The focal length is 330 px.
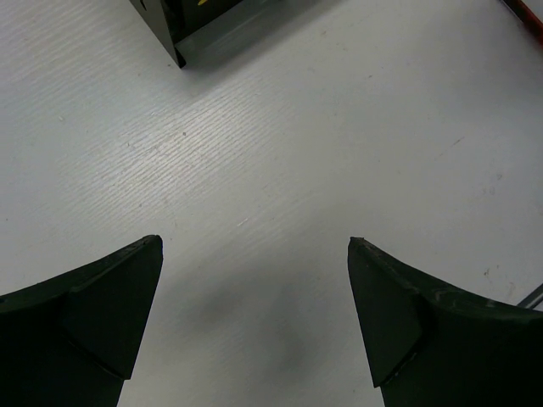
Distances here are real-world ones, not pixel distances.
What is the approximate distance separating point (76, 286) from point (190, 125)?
19.0 centimetres

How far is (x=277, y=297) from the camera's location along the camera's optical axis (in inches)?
10.61

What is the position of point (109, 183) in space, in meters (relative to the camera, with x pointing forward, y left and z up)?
(0.251, 0.118, 0.018)

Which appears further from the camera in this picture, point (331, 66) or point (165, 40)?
point (331, 66)

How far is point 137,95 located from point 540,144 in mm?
355

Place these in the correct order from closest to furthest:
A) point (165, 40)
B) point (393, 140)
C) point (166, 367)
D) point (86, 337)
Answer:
point (86, 337), point (165, 40), point (166, 367), point (393, 140)

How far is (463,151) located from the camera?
0.293m

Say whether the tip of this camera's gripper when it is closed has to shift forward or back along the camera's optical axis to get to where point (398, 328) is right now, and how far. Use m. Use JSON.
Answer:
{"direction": "back", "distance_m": 0.058}

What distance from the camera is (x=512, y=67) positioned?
11.77 inches

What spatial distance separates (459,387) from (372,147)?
237mm

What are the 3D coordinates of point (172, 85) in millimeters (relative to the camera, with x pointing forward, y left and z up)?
(257, 72, 94)

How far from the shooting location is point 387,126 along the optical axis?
0.927 feet

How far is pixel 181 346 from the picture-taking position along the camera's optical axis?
25.9cm

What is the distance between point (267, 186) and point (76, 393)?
0.656 feet

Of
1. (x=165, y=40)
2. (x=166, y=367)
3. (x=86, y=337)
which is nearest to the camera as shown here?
(x=86, y=337)

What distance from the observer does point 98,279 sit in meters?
0.096

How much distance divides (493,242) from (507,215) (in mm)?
28

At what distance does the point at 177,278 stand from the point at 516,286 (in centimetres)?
30.1

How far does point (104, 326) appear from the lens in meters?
0.099

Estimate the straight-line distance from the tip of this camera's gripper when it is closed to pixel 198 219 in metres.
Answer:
0.121

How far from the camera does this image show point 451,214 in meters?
0.291

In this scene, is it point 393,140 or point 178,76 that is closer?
point 178,76

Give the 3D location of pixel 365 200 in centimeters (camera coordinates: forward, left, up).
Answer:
(28.0, -8.4, 0.5)

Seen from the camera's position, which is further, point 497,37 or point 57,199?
point 497,37

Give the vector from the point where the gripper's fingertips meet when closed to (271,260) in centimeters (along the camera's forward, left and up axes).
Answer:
(11.9, -1.1, -2.7)

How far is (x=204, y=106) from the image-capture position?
26.1 cm

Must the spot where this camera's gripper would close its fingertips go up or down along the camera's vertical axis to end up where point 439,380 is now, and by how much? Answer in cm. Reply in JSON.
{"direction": "down", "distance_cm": 2.1}
